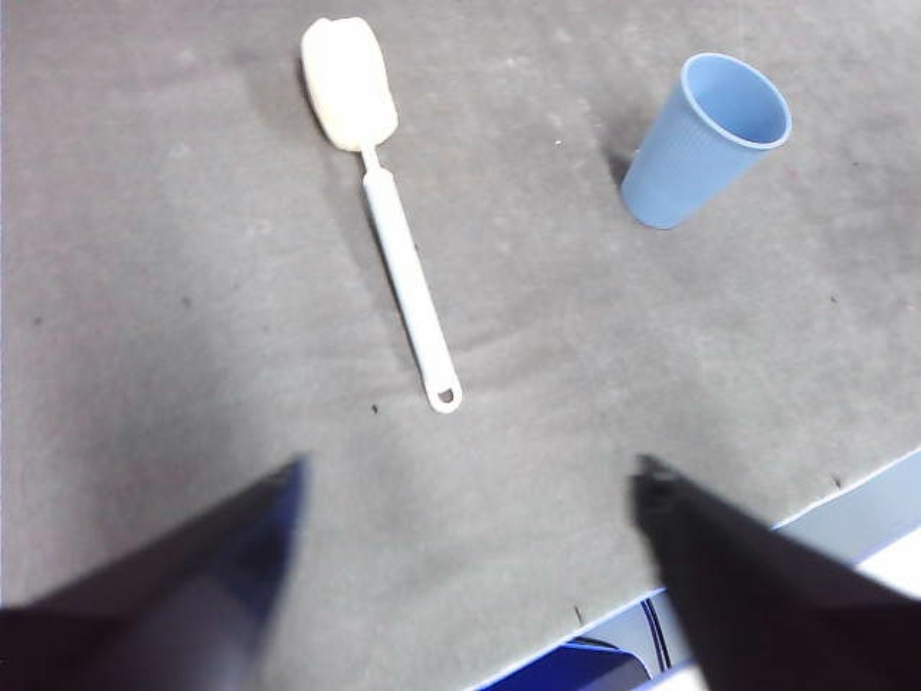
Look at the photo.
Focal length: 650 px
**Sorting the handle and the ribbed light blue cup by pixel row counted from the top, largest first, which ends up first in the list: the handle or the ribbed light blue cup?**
The handle.

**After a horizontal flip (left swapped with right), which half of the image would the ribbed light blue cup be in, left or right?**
Left.

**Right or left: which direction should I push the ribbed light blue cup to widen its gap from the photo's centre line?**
Right.

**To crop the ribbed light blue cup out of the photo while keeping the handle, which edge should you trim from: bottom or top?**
Top.

